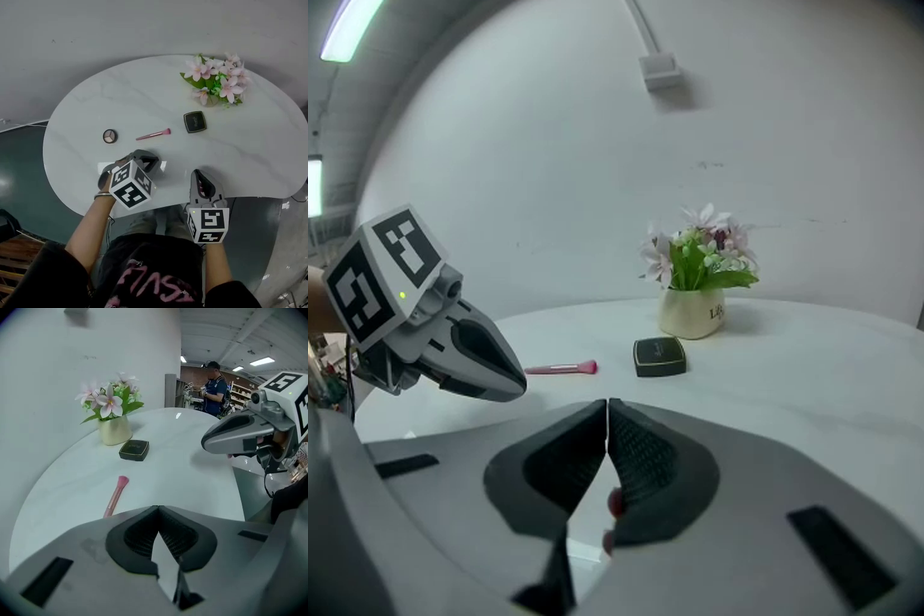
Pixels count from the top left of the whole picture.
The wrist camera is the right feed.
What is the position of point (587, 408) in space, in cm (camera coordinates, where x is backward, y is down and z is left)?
(-10.0, 5.7, 1.5)

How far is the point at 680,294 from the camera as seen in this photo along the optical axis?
0.276 m

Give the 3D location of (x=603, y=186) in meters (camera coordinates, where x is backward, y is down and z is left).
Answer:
(-0.428, -0.304, 0.030)

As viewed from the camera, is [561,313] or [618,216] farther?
[561,313]

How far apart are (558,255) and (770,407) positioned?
557mm

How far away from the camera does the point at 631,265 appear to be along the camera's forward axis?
48.8 cm

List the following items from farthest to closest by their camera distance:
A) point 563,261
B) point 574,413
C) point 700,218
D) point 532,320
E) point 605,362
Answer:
point 563,261 > point 532,320 > point 605,362 > point 700,218 > point 574,413

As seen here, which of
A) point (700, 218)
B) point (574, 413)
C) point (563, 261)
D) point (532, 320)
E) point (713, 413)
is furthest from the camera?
point (563, 261)

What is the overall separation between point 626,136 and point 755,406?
1.849ft

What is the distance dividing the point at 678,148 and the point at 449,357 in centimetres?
54.1

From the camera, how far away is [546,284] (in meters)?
0.579

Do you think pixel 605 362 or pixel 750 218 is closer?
pixel 605 362

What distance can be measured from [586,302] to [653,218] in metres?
0.297

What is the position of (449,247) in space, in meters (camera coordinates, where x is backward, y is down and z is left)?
(-0.648, -0.262, 0.726)

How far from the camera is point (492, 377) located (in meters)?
0.144

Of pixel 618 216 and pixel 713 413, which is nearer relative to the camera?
pixel 713 413

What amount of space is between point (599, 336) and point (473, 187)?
699mm

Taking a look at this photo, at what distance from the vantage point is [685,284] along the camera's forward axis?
0.876 ft

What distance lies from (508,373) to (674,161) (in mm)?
507

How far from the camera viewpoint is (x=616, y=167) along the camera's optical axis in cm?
40.3

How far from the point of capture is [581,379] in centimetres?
24.0

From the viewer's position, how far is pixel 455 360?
0.402 ft

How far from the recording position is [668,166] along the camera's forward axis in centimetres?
37.3
